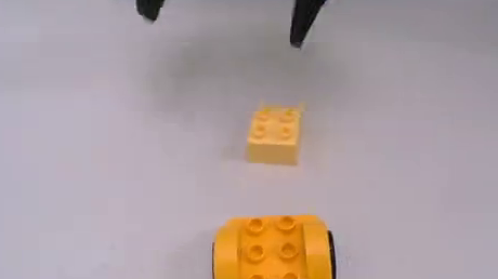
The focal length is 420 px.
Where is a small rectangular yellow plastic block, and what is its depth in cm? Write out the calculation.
Pixel: (275, 127)
Opposite edges: (249, 132), (298, 136)
Size in pixels = sqrt((298 - 249)^2 + (136 - 132)^2) = 49 px
Actual size: about 3.2 cm
Distance from the camera = focal length * actual size / size in pixels = 420 * 3.2 / 49 = 27.4 cm
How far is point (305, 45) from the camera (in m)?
0.377
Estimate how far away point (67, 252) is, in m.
0.239
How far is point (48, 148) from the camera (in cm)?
29.7
